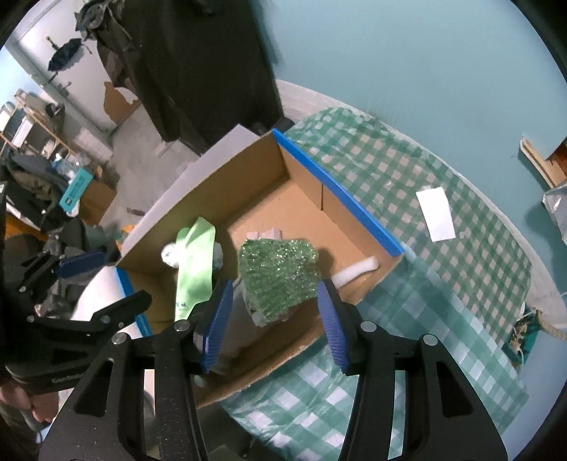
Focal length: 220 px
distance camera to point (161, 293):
13 in
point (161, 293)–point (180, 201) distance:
7 in
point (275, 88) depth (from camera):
37 in
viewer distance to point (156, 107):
28 in
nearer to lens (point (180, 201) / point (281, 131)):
point (180, 201)
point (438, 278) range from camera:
10 in
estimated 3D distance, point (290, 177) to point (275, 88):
33 in
